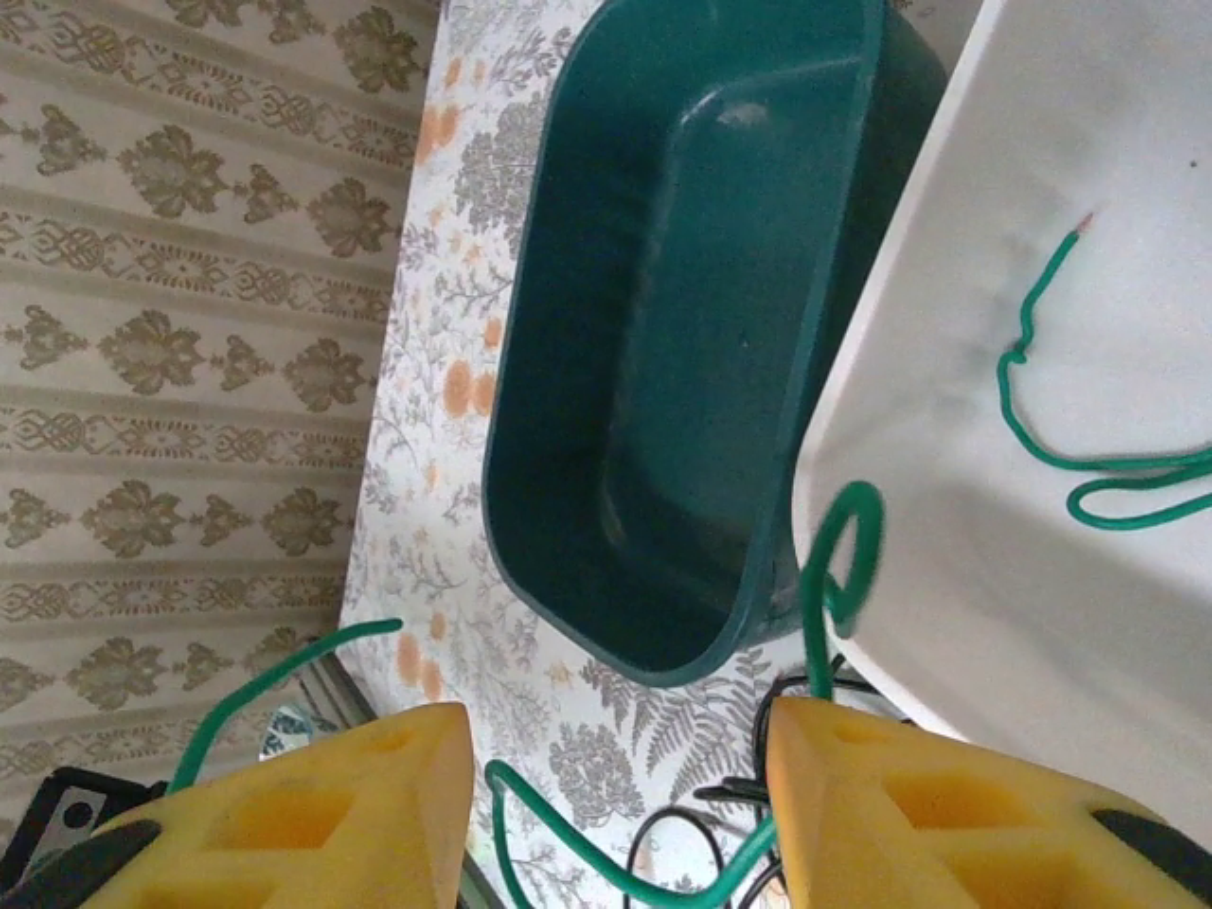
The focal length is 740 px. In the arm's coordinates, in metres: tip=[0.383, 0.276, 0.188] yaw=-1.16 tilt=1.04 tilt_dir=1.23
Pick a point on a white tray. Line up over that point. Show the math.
White tray: at (1036, 635)
Going straight down, the gripper lands at: (1103, 650)
Offset right in the picture ~ -0.015 m
Offset up in the picture ~ 0.004 m
Picture right, in the arm's axes = (cos(yaw), sin(yaw)) = (cos(-1.16), sin(-1.16)) = (0.399, -0.917)
Picture up, in the arm's axes = (-sin(yaw), cos(yaw)) = (0.917, 0.399)
Move = offset right * picture right + offset up * picture up = -0.015 * (0.399, -0.917) + 0.004 * (0.917, 0.399) = (-0.002, 0.015) m
New position = tip + move = (0.383, 0.276) + (-0.002, 0.015) = (0.381, 0.291) m
Length of the move = sqrt((-0.002)**2 + 0.015**2) = 0.015 m
Already lined up (within 0.02 m)? 0.015 < 0.02, so yes
